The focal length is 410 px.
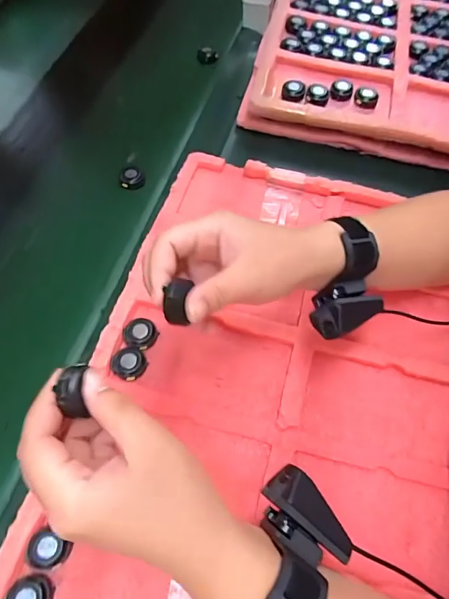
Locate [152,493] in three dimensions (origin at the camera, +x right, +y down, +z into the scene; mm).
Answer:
(-36, 100, 209)

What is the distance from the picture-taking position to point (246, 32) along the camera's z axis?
0.655 metres

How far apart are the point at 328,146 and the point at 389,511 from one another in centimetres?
44.2

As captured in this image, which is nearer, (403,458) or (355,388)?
(403,458)

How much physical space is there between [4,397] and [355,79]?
0.605 m

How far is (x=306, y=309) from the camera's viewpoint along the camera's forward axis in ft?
1.311

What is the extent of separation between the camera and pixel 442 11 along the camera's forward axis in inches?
24.99

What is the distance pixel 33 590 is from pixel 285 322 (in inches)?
11.32

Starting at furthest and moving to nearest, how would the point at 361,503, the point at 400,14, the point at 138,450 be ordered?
the point at 400,14 > the point at 361,503 > the point at 138,450

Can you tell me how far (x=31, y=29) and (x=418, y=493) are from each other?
1.040 metres

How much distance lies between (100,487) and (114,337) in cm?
20.5

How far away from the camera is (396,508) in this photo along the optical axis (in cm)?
32.5

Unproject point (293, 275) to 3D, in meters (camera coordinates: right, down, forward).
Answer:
(0.049, -0.016, 0.282)

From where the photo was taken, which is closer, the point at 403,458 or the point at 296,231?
the point at 296,231

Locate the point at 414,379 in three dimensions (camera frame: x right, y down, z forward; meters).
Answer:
(0.188, 0.080, 0.383)

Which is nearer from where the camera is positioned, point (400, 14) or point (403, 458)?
point (403, 458)

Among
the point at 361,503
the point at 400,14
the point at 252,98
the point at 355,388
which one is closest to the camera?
the point at 361,503

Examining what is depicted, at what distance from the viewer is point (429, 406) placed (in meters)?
0.372

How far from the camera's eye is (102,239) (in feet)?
2.046

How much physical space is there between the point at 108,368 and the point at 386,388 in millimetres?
263

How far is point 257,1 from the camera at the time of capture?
0.641 m

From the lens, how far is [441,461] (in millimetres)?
342

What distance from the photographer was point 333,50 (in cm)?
57.2
